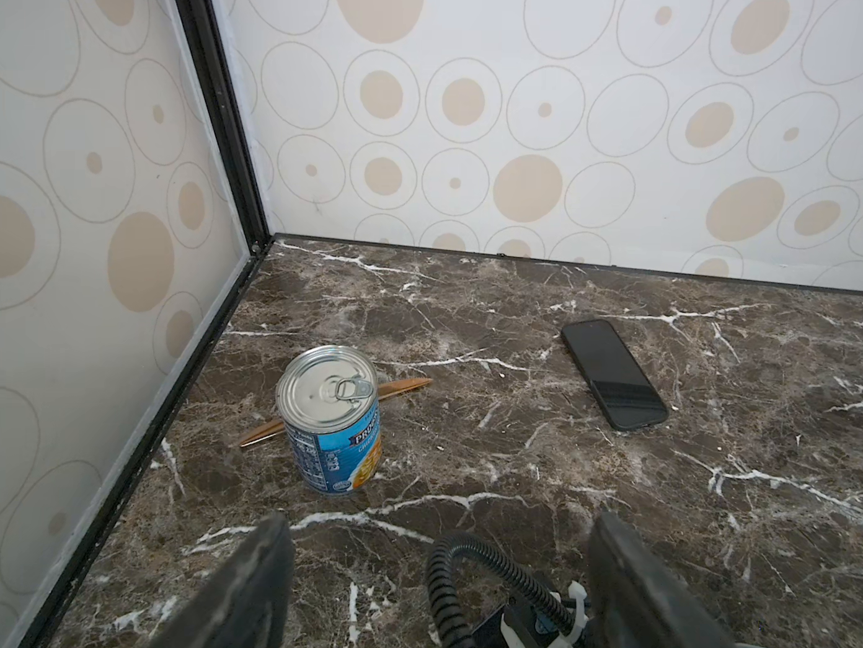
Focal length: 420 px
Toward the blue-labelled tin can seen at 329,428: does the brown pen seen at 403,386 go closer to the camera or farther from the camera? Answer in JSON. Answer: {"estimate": "closer"}
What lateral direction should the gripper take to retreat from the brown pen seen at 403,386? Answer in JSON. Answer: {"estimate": "right"}
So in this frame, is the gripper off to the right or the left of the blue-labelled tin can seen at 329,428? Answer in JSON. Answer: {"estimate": "right"}
